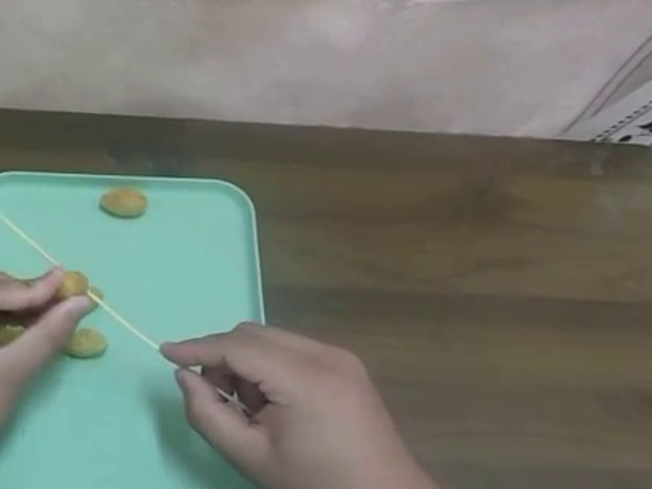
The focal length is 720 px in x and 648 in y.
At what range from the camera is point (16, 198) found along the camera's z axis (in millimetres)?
526

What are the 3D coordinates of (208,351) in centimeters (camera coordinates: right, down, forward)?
(-6.0, 6.3, 38.2)

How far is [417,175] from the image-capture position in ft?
2.20

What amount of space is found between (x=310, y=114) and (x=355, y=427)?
14.21 inches

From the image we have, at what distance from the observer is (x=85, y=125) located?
59.7 centimetres

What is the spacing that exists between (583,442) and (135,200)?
37.3cm

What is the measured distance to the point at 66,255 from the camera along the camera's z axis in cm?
52.1

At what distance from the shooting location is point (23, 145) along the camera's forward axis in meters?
0.56

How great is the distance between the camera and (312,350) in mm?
374

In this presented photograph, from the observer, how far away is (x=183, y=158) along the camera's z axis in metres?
0.60

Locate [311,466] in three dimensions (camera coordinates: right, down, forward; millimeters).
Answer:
(-7, 119, 358)

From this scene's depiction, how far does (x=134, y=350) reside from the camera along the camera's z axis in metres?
0.50

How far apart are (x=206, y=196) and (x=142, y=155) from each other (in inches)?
2.90

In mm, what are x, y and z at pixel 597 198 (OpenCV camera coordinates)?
(219, -42, 715)

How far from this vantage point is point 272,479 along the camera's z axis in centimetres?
36.5
